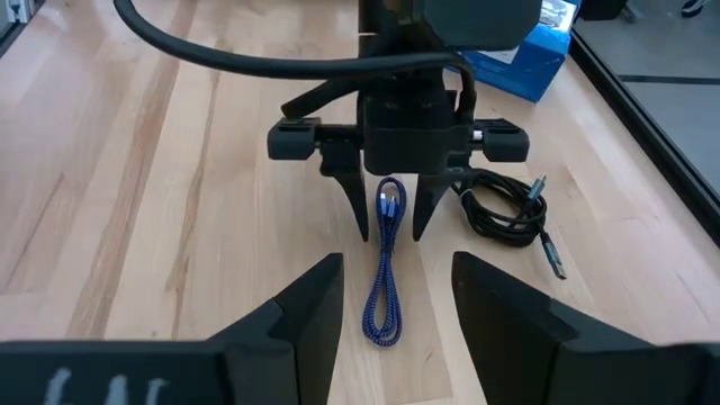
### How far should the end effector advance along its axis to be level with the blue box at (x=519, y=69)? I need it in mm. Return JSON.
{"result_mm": 357}

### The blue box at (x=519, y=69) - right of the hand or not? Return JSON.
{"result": true}

